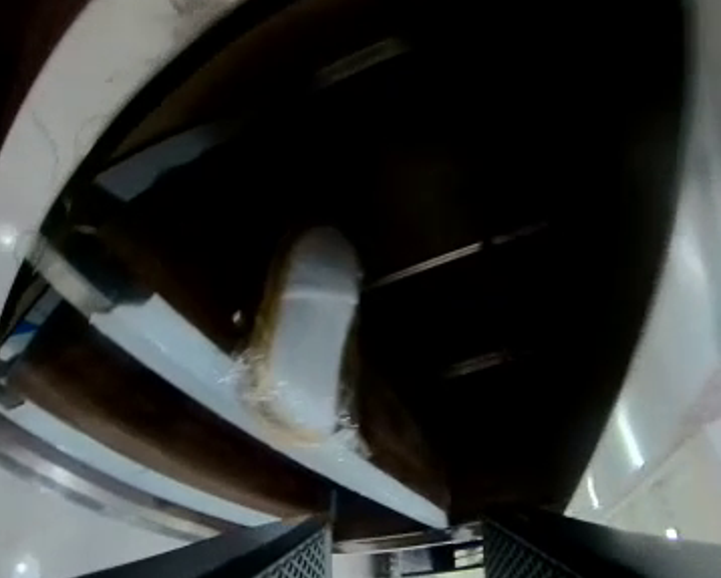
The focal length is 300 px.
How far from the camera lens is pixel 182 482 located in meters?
0.335

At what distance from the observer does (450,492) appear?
0.516m

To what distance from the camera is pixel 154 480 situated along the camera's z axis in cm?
31.1

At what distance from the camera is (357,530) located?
56.7 centimetres

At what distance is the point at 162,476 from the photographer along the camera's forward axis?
1.042ft

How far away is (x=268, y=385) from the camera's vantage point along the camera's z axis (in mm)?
177

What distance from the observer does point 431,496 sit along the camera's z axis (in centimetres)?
40.8

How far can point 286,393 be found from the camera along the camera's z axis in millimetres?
185

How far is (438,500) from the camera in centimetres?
42.9
